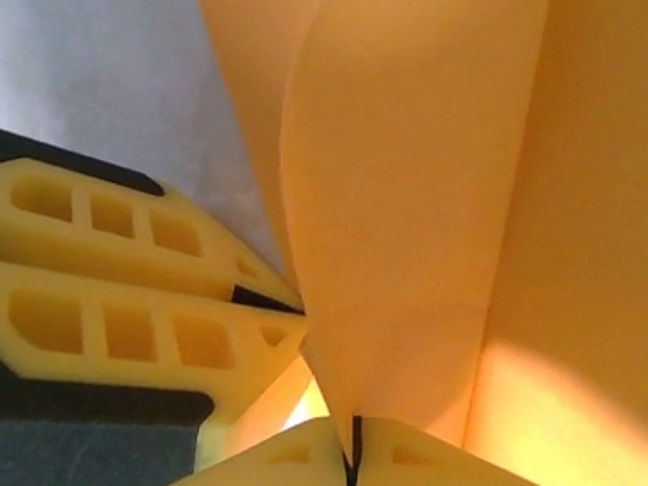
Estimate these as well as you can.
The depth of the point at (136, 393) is 9cm.
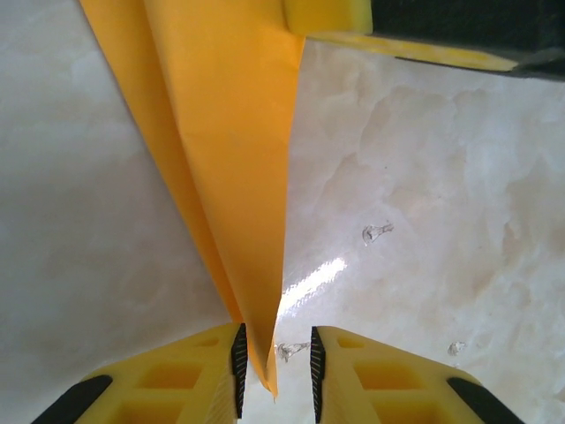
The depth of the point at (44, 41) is 9cm.
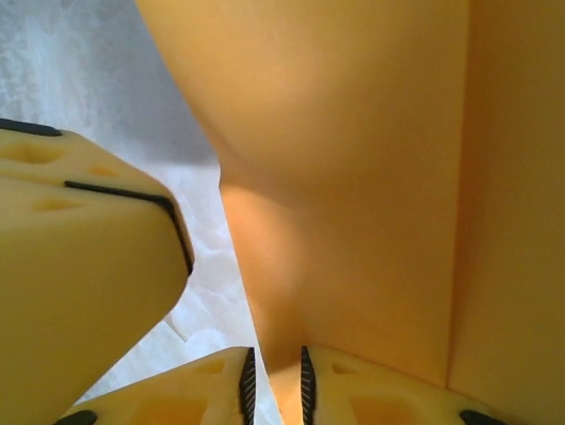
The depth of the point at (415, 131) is 6cm.
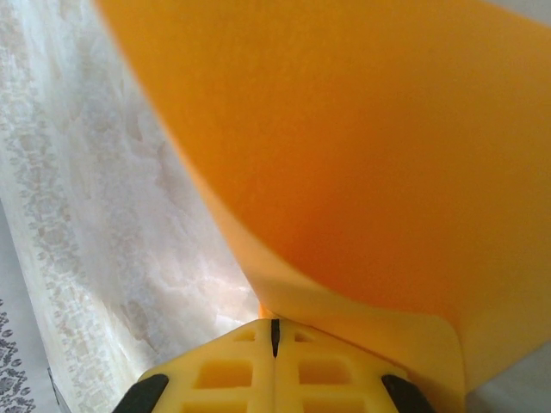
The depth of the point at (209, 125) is 9cm.
